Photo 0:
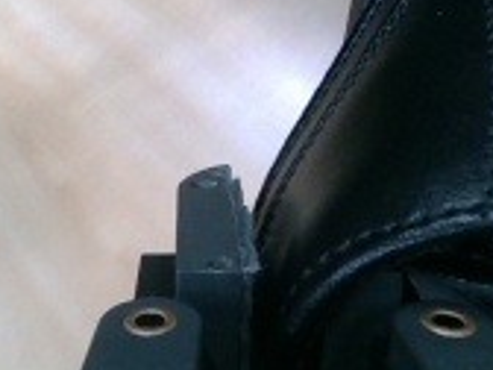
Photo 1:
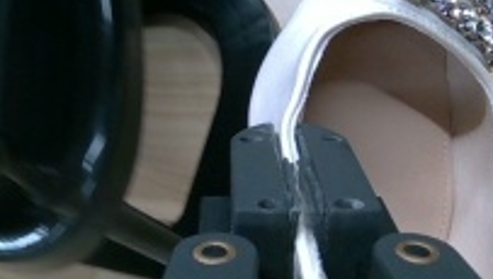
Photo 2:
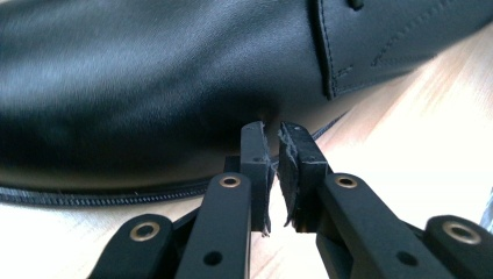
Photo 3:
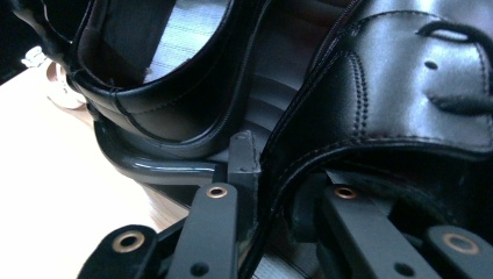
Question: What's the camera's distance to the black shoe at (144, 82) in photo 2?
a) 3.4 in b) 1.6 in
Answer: a

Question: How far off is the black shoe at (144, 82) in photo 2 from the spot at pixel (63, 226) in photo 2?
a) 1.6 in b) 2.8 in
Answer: b

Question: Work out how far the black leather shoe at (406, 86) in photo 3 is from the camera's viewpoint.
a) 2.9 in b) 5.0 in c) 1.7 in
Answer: a

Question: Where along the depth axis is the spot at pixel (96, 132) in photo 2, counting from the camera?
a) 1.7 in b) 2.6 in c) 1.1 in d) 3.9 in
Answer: d

